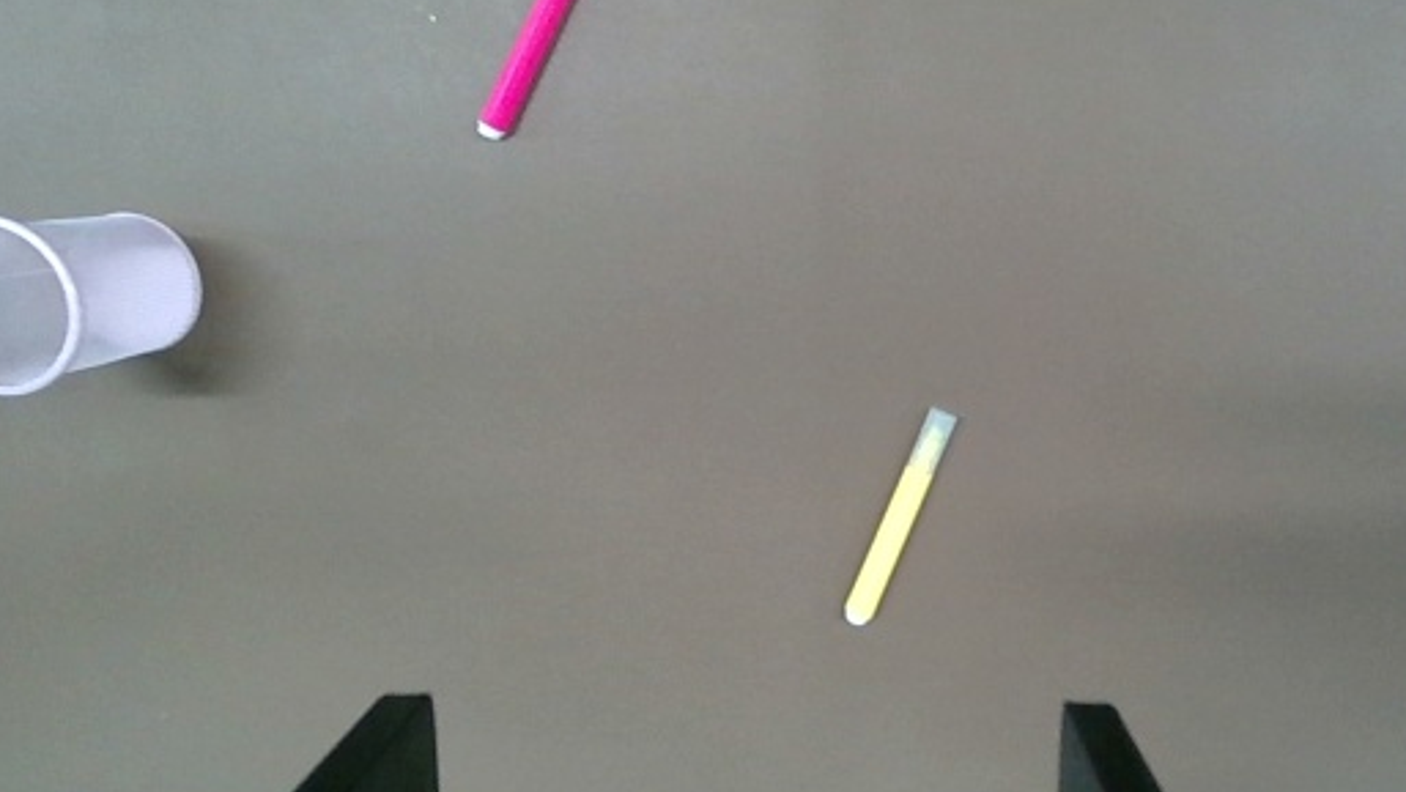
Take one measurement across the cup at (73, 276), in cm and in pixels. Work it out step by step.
Real span ≈ 7.9 cm
Opposite edges: (73, 220), (73, 371)
Apparent span = 371 - 220 = 151 px
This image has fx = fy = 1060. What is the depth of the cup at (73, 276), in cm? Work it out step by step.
Distance from the camera = focal length * real span / apparent span = 1060 * 7.9 / 151 = 55.5 cm
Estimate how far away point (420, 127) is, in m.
0.58
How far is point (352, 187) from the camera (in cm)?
59.2
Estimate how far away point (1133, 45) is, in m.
0.54
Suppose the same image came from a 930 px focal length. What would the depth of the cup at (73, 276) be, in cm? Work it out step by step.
Distance from the camera = focal length * real span / apparent span = 930 * 7.9 / 151 = 48.7 cm
